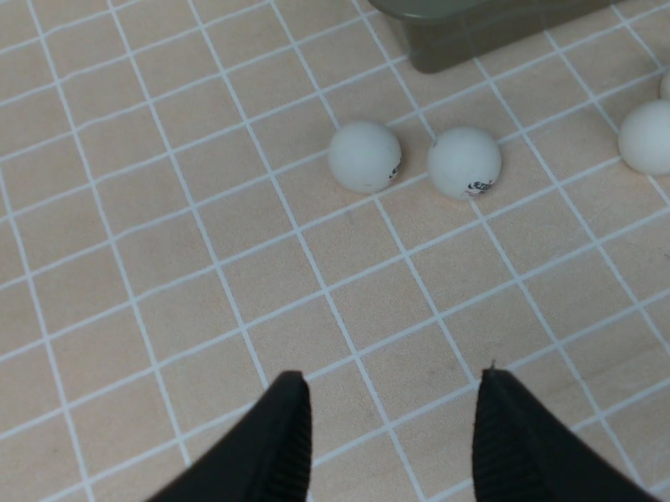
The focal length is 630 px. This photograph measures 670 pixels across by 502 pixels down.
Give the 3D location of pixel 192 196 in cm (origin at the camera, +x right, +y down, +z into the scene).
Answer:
(-8.1, -3.1, 36.9)

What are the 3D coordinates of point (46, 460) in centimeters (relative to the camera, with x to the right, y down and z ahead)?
(-14.1, 10.3, 31.9)

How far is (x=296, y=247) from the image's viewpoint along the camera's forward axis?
351 mm

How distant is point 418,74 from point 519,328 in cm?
16.9

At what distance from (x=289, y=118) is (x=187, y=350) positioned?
0.15 metres

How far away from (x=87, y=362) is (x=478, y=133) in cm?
23.6

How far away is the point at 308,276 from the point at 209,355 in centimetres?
6.6

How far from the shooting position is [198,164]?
0.38 m

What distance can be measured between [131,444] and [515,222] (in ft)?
0.76

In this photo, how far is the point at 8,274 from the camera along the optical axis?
0.36 meters

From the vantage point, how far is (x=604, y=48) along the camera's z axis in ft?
1.25

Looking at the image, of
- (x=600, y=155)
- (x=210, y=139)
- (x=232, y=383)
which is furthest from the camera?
(x=210, y=139)

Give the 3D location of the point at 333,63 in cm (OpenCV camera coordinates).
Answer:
(-0.1, -11.7, 39.6)

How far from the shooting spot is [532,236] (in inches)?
13.39

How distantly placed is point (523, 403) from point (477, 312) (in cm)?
23.4

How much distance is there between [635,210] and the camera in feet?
1.11

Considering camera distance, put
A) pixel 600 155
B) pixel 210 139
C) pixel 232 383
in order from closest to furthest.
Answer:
pixel 232 383
pixel 600 155
pixel 210 139

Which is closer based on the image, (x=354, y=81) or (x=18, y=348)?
(x=18, y=348)

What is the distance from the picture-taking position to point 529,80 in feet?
1.24

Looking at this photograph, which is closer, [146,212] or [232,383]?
[232,383]

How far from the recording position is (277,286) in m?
0.34

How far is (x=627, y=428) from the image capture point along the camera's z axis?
11.72 inches

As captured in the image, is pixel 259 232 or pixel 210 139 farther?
pixel 210 139
